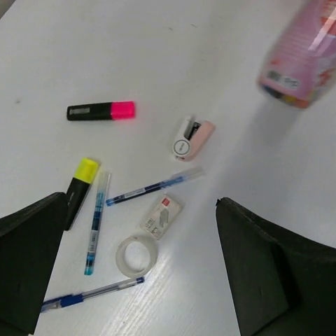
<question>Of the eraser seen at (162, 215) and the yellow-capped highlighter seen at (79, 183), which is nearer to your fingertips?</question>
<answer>eraser</answer>
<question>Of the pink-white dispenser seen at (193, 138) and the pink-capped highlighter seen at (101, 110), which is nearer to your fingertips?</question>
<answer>pink-white dispenser</answer>
